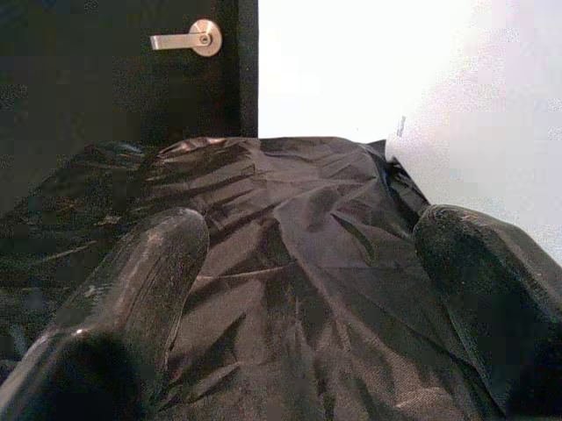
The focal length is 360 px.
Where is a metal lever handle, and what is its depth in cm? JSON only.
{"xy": [186, 39], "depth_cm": 67.2}
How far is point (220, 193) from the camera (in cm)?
40.0
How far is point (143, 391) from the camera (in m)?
0.07
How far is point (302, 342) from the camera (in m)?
0.21
